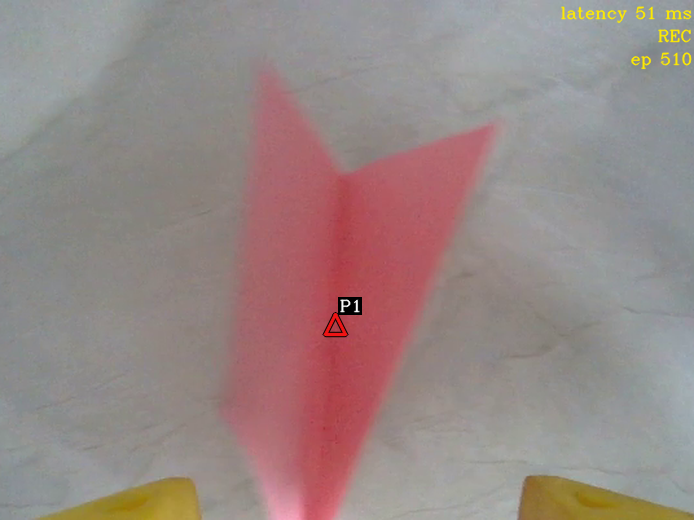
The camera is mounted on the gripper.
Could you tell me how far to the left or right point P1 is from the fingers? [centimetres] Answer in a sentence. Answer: The off-center distance of point P1 from the gripper centerline is 0.9 centimeters left.
